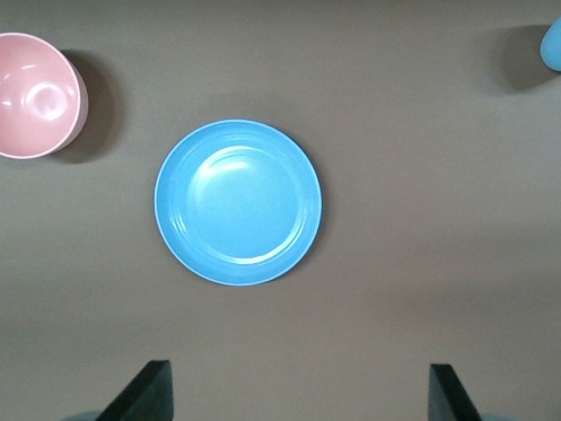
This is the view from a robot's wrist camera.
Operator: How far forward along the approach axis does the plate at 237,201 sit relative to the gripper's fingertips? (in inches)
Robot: 15.1 in
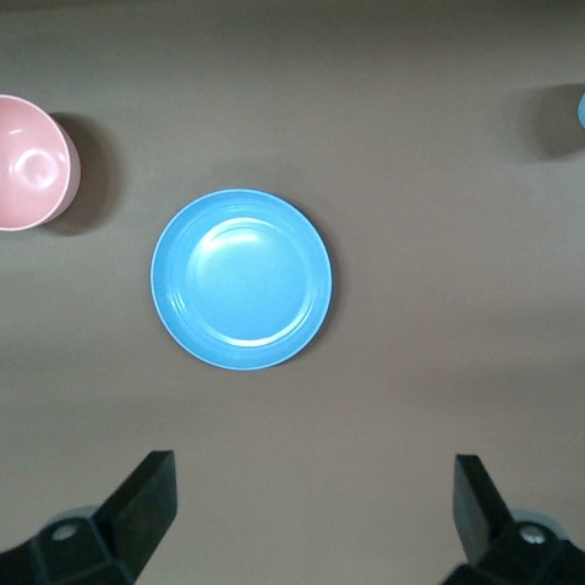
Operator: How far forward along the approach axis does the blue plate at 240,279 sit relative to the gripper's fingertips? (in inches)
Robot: 15.0 in
